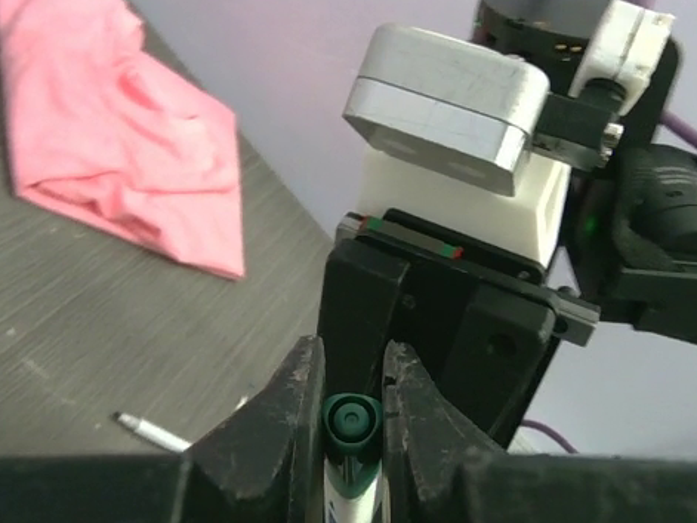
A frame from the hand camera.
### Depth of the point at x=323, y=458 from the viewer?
roughly 123mm

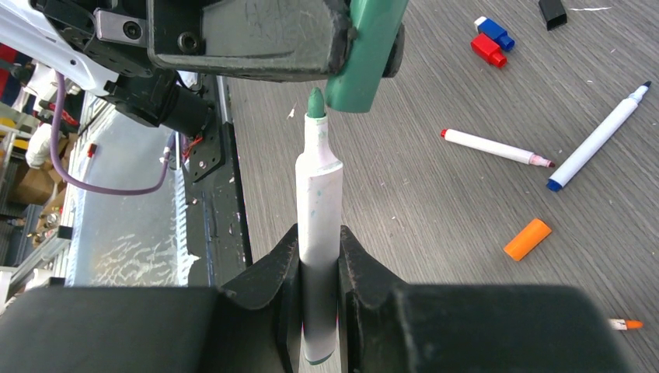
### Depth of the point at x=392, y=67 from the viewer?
roughly 81mm

